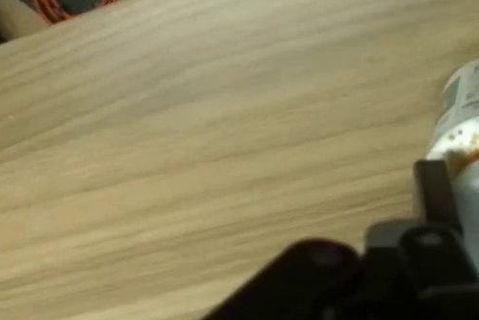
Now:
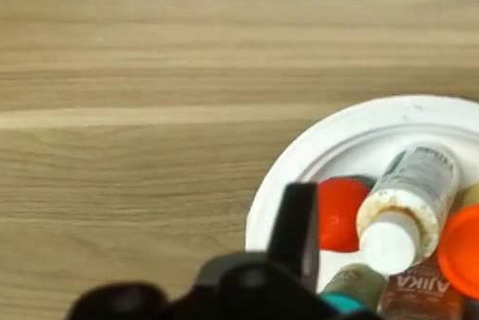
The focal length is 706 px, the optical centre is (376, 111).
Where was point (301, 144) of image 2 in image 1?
hidden
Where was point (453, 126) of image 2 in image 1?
out of view
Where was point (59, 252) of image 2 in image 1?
out of view
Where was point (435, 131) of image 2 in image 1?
out of view
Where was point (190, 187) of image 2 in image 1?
out of view
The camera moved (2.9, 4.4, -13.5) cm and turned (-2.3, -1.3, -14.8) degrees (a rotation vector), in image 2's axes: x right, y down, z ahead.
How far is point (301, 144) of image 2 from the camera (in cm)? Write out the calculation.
Same point in image 1: hidden, so can't triangulate
Depth ≈ 40.7 cm
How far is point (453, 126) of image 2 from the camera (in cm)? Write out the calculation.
Same point in image 1: out of view, so can't triangulate
Depth ≈ 39.7 cm
